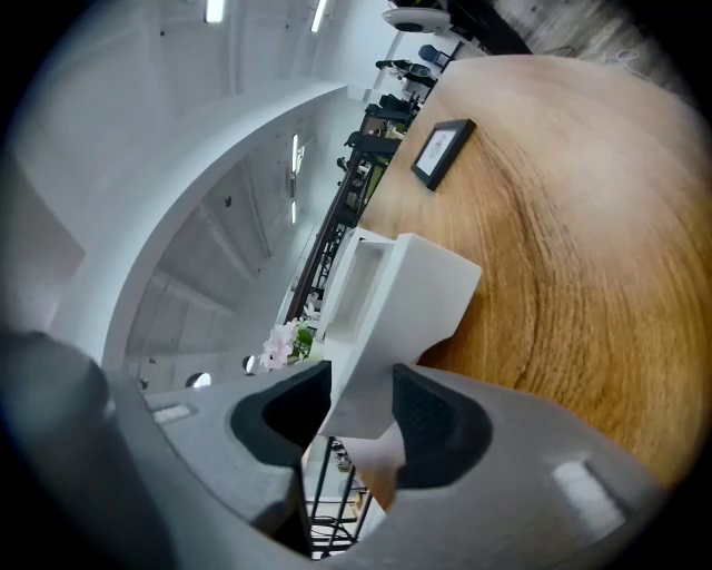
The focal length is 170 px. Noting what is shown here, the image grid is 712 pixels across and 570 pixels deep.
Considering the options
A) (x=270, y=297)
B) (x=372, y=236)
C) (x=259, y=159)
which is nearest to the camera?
(x=372, y=236)

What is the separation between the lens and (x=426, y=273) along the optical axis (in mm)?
101

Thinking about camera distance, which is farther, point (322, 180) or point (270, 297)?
point (322, 180)

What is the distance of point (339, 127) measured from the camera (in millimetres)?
3863

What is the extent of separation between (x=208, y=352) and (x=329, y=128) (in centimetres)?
679.5

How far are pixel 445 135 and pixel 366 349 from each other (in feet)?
1.088

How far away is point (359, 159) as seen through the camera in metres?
1.660

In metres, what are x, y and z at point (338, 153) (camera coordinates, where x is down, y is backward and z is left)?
(-4.022, -4.520, 0.641)

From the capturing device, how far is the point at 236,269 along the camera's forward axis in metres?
3.590

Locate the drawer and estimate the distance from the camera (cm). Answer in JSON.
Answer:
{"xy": [414, 293], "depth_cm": 10.2}

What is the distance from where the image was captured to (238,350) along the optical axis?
3835 mm

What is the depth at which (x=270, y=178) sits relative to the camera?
375.4 cm

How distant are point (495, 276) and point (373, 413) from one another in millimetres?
136

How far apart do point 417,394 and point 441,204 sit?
0.712 ft

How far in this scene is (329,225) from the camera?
1248 millimetres

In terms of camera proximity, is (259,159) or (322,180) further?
(322,180)

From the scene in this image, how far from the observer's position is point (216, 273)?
2.869 m

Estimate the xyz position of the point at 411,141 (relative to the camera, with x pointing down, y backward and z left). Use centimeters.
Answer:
(-46.2, -45.1, -17.3)
